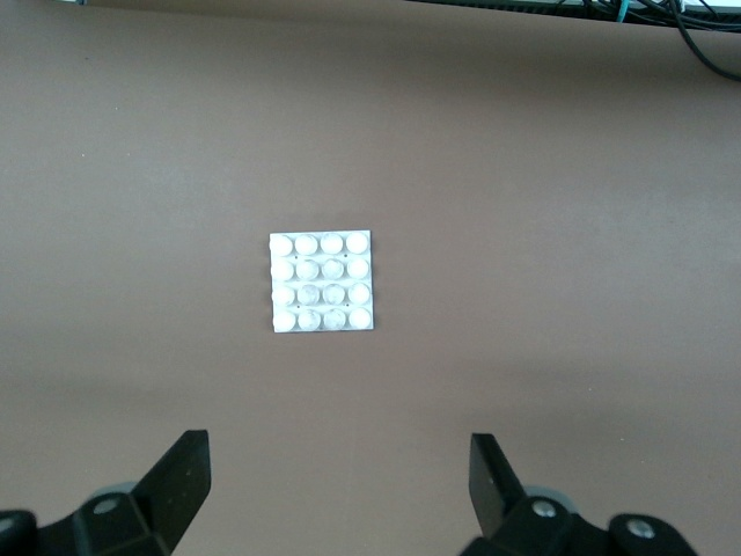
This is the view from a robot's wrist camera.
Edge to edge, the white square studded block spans 0.129 m.
